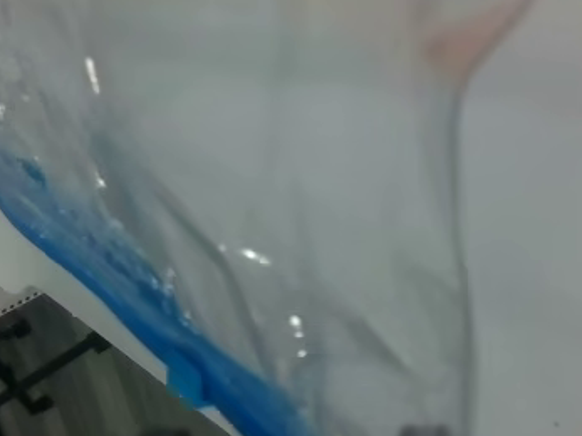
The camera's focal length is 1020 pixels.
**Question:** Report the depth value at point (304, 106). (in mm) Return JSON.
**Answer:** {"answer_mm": 238}

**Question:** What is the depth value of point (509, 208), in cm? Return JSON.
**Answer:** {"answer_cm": 20.4}

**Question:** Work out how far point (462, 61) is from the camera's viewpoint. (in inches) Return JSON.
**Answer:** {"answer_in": 7.7}

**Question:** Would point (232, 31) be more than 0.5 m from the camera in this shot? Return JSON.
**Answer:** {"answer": false}

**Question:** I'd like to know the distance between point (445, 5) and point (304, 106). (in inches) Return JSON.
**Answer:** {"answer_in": 2.1}

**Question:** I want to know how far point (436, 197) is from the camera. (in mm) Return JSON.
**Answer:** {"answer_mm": 218}

